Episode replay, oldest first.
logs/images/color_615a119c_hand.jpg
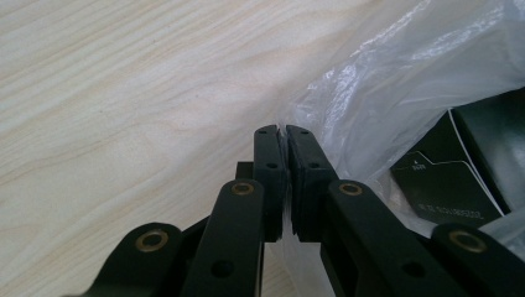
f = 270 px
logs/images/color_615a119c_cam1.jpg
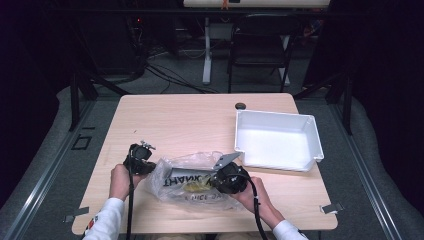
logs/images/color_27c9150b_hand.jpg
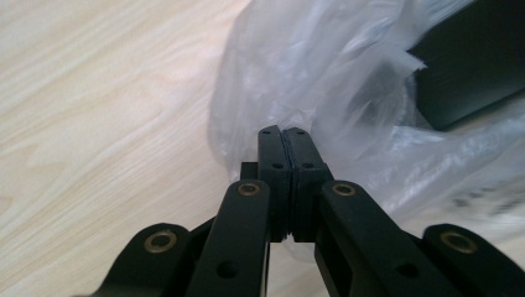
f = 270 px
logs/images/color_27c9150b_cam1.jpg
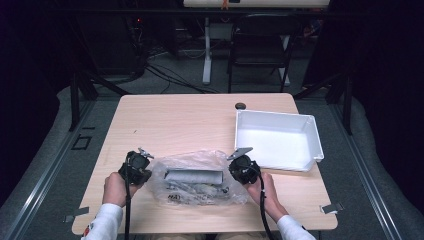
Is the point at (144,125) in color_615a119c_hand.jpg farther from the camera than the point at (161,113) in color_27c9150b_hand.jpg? no
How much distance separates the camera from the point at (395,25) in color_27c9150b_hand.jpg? 5.9 inches
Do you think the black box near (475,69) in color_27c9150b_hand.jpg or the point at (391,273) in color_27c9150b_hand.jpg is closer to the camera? the point at (391,273) in color_27c9150b_hand.jpg
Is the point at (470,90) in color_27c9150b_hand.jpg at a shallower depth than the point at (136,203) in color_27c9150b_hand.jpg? yes
